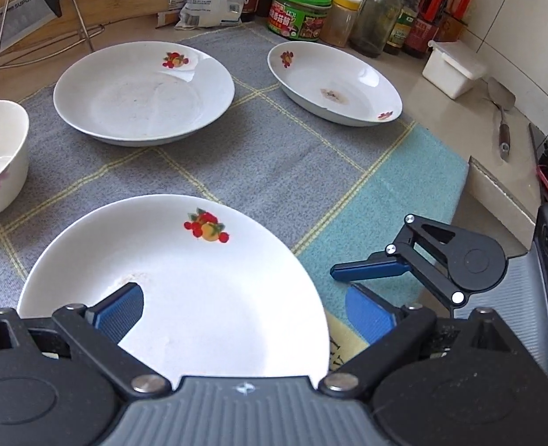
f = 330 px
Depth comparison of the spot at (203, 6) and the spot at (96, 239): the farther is the spot at (203, 6).
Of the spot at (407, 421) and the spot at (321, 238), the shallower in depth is the spot at (407, 421).
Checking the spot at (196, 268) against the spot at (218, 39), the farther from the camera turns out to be the spot at (218, 39).
